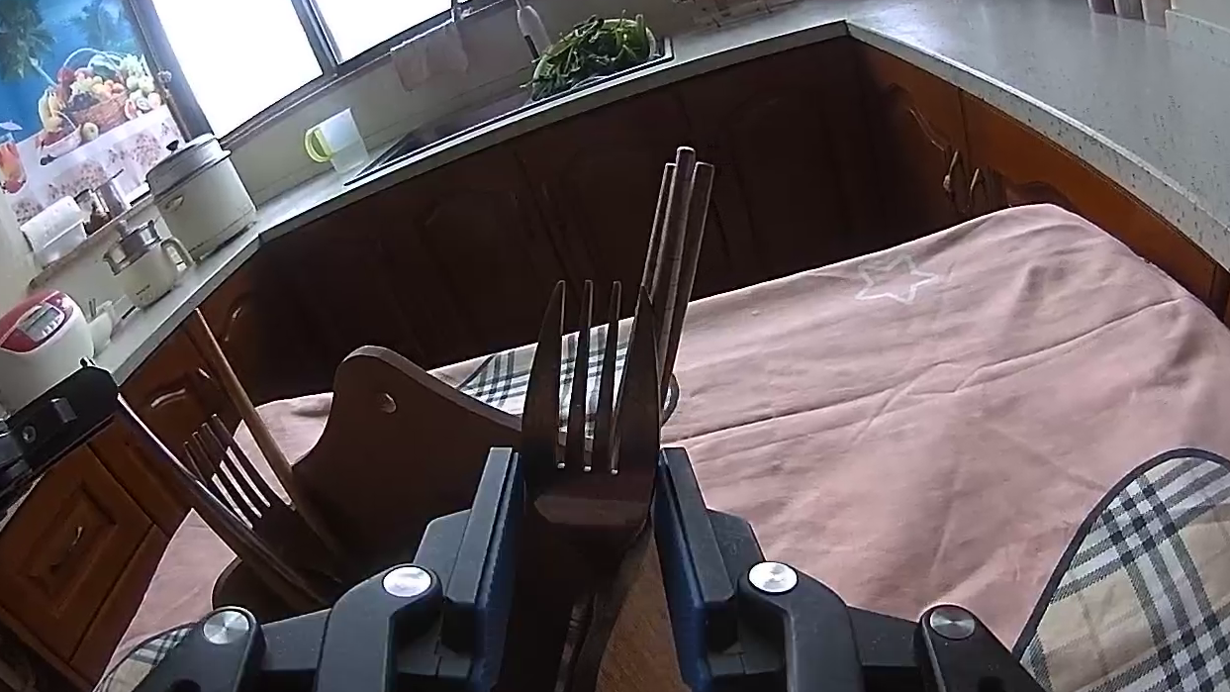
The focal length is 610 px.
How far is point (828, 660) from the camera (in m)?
0.06
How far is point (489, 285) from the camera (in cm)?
139.2
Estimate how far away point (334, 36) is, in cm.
184.4
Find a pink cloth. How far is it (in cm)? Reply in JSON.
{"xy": [917, 417], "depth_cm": 28.6}
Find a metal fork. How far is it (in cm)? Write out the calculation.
Position in the image: (605, 488)
Opposite edges: (526, 395), (659, 416)
Span in pixels = √((659 - 526)² + (416 - 395)²) = 135 px
Real span ≈ 2.7 cm
Distance = focal length × real span / span in pixels = 610 × 2.7 / 135 = 12.2 cm
